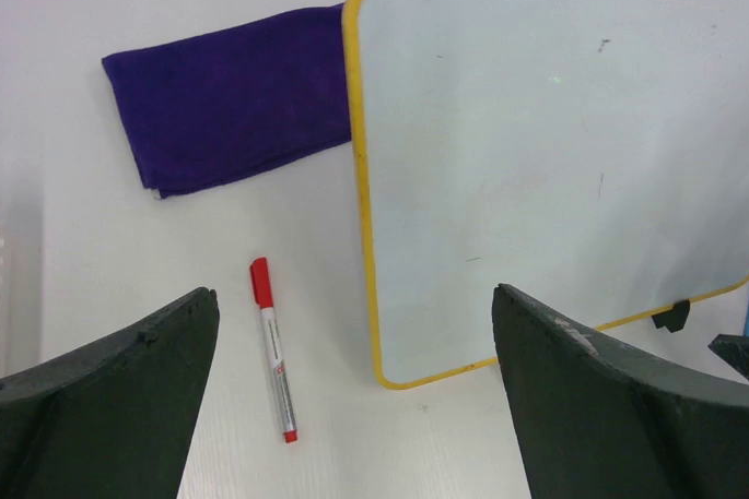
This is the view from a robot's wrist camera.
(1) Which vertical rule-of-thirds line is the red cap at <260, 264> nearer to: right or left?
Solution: left
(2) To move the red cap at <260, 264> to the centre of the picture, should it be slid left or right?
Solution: right
